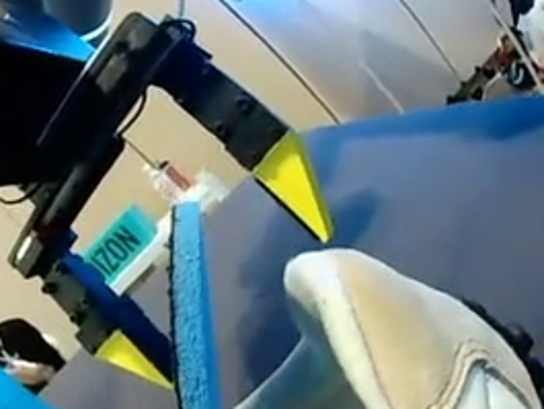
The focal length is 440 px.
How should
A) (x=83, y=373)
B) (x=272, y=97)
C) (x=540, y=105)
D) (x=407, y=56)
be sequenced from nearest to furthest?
(x=540, y=105) → (x=83, y=373) → (x=272, y=97) → (x=407, y=56)

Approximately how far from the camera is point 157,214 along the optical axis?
2103 mm

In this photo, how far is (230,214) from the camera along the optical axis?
77.5 cm

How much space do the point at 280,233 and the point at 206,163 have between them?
1.594 m

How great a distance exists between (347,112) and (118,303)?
6.860 ft

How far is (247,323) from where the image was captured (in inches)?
15.24

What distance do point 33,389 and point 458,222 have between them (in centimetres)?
195.7

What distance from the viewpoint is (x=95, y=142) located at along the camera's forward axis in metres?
0.167

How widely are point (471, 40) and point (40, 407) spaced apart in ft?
8.845

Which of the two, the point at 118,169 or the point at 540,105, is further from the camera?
the point at 118,169

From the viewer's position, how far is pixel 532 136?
28.3 centimetres

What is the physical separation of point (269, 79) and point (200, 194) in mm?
733

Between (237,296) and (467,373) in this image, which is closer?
(467,373)

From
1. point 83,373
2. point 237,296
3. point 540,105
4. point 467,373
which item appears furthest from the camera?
point 83,373

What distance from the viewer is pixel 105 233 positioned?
157.7cm

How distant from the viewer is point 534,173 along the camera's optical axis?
25.2 cm

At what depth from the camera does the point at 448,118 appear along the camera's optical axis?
41.9 cm

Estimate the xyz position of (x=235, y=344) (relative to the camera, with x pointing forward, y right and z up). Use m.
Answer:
(0.370, -0.032, -0.124)

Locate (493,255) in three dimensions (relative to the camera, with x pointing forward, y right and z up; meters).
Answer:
(0.227, 0.129, -0.024)

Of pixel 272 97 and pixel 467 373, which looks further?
pixel 272 97

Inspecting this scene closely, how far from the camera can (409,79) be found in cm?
222.5

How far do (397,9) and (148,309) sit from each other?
6.995ft

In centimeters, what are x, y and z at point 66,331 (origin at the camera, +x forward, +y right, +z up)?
(217.6, -115.6, -69.9)
